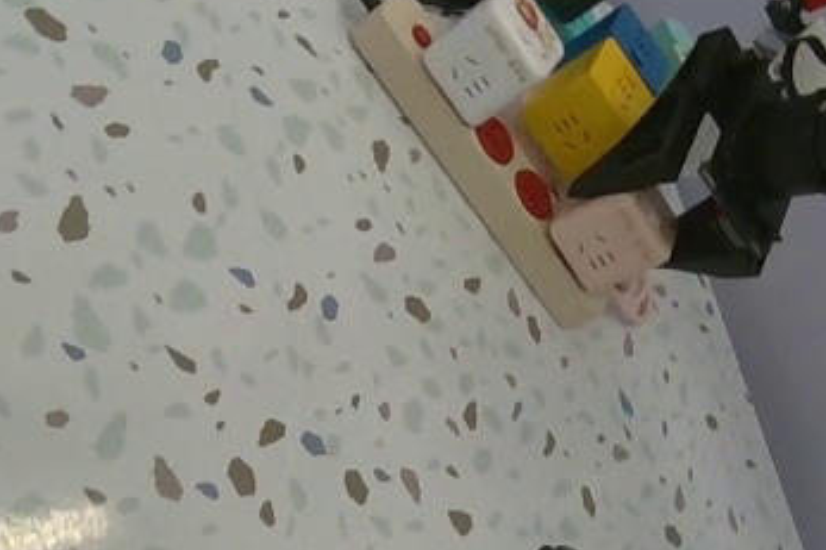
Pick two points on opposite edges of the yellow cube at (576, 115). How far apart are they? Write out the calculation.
Actual size: about 7.7 cm
Edges: (540, 143), (635, 72)
Apparent size = sqrt((635 - 540)^2 + (143 - 72)^2) = 119 px
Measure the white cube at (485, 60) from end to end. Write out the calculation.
Actual size: about 7.3 cm
Edges: (444, 91), (543, 17)
Apparent size = sqrt((543 - 444)^2 + (91 - 17)^2) = 124 px
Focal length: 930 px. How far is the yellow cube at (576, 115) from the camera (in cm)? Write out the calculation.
Depth = focal length * actual size / apparent size = 930 * 7.7 / 119 = 60.2 cm
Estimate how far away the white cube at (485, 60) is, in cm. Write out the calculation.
Depth = focal length * actual size / apparent size = 930 * 7.3 / 124 = 54.8 cm
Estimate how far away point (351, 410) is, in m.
0.490
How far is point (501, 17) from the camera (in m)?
0.552
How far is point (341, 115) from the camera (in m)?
0.560
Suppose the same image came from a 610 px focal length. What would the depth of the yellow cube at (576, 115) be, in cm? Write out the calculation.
Depth = focal length * actual size / apparent size = 610 * 7.7 / 119 = 39.5 cm
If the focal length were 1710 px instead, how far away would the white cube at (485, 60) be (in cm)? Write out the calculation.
Depth = focal length * actual size / apparent size = 1710 * 7.3 / 124 = 100.7 cm
